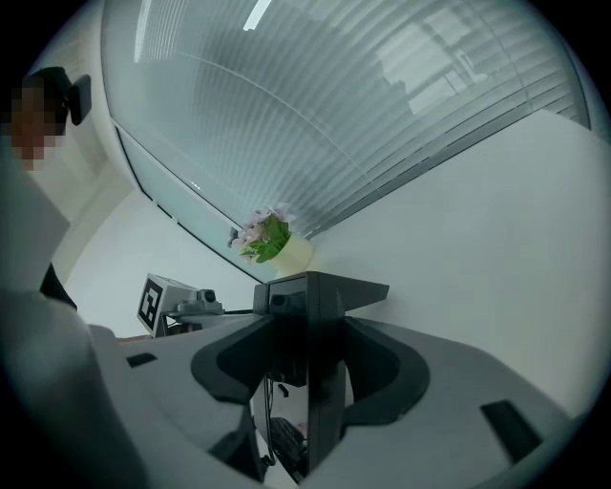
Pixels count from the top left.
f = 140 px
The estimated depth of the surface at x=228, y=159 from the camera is 37.7 centimeters.
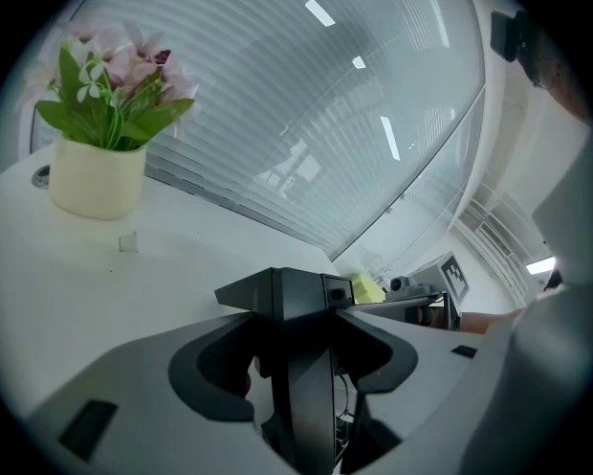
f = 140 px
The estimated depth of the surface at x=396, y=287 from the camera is 17.6 centimeters.
